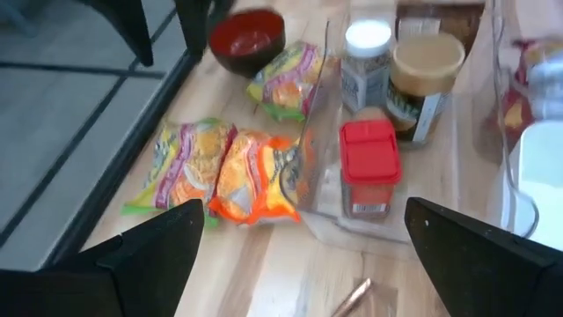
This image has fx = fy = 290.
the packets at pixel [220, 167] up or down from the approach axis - Down.
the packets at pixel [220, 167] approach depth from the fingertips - 21 cm.
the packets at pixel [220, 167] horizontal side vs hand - Left.
